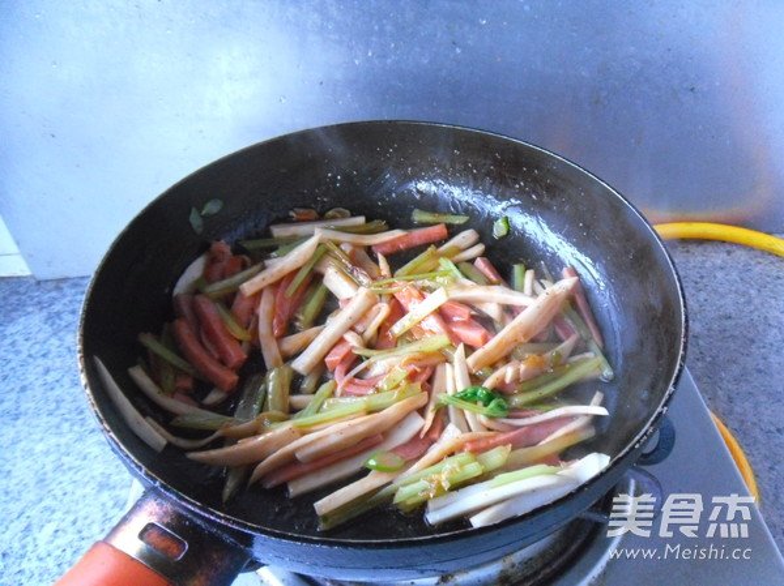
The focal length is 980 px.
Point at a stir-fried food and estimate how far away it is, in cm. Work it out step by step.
Pixel: (376, 371)
Edge pixels: (98, 363), (600, 394)
Apparent span = sqrt((600 - 98)**2 + (394 - 363)**2) = 503 px
Physical span ~ 22.2 cm
Depth = focal length * physical span / apparent span = 980 * 22.2 / 503 = 43.3 cm
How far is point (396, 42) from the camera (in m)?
0.480
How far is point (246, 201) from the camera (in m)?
0.490
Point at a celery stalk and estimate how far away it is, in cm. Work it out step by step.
Pixel: (557, 383)
Edge pixels: (511, 406), (601, 359)
Apparent span = sqrt((601 - 511)**2 + (406 - 359)**2) = 102 px
Physical span ~ 4.4 cm
Depth = focal length * physical span / apparent span = 980 * 4.4 / 102 = 42.3 cm
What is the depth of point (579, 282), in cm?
46.7
